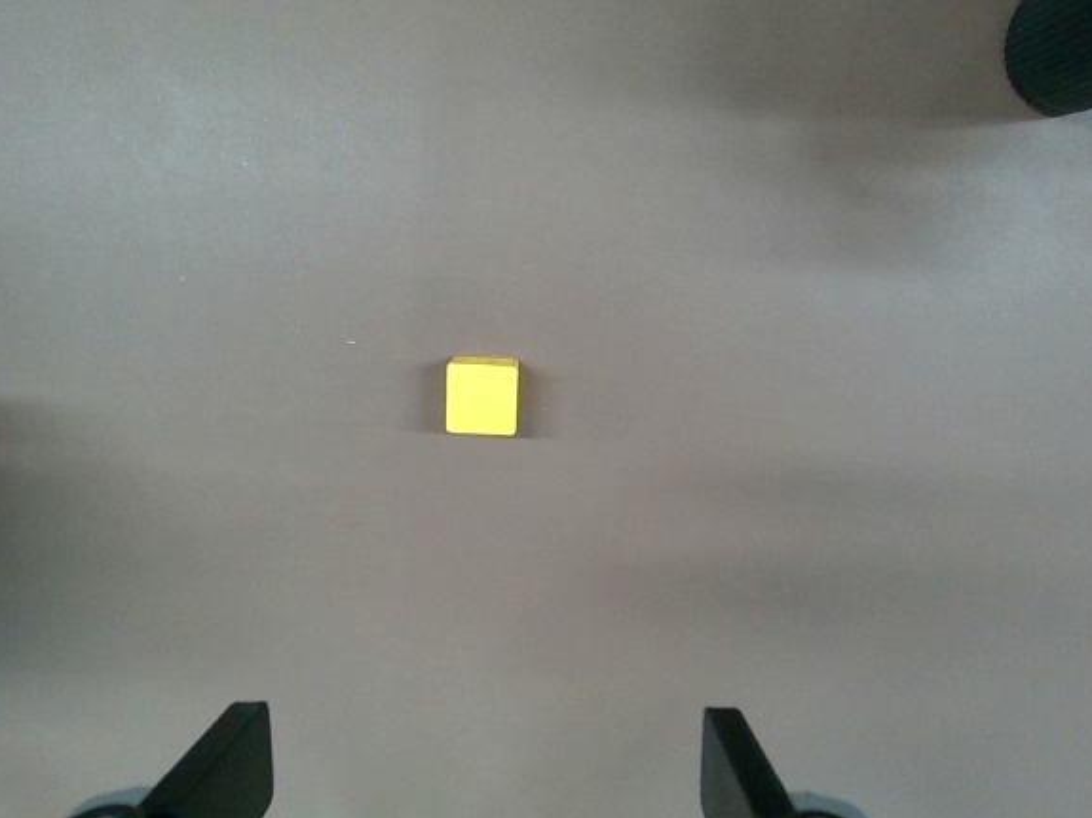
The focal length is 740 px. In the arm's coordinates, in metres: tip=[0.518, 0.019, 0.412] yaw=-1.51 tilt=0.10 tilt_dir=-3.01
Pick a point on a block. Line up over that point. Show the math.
Block: at (483, 397)
Going straight down, the gripper lands at: (518, 422)
Error right in the image ~ -0.023 m
Error up in the image ~ 0.026 m
Image right, in the arm's axes = (cos(yaw), sin(yaw)) = (cos(-1.51), sin(-1.51)) = (0.061, -0.998)
Image up, in the arm's axes = (-sin(yaw), cos(yaw)) = (0.998, 0.061)
Move = error right * image right + error up * image up = -0.023 * (0.061, -0.998) + 0.026 * (0.998, 0.061) = (0.025, 0.025) m
Target = tip + move = (0.518, 0.019) + (0.025, 0.025) = (0.543, 0.044) m
Length of the move = sqrt(0.025**2 + 0.025**2) = 0.035 m
Lined up already (within 0.02 m)? 0.035 >= 0.02, so no
